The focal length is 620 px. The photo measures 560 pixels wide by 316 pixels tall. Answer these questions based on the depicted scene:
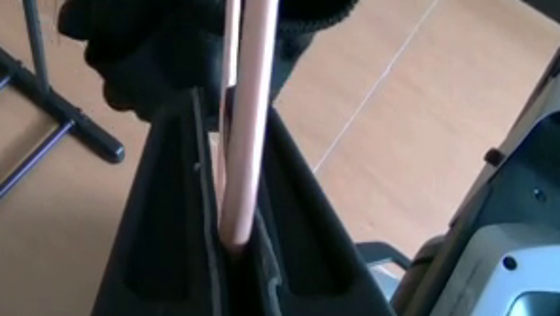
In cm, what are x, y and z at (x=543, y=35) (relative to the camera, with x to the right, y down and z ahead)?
(59.3, -28.5, 153.0)

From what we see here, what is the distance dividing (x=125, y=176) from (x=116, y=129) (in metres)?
0.10

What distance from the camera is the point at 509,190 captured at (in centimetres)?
40.4

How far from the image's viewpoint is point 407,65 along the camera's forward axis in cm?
138.9

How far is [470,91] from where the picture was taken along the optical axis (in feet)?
4.61

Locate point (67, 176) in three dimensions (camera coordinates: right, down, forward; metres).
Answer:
(-0.393, 0.035, 1.095)

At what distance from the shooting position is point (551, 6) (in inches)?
59.89

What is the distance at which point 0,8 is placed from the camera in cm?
120.3

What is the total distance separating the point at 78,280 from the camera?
1.02 metres

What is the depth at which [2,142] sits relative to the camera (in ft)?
3.58

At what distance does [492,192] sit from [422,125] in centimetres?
95.0

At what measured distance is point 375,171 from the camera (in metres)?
1.26

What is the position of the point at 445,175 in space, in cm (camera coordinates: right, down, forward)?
(31.9, 3.2, 130.0)

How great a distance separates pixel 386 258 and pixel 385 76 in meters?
0.51

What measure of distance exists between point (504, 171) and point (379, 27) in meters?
1.05

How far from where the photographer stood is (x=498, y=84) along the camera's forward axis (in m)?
1.44
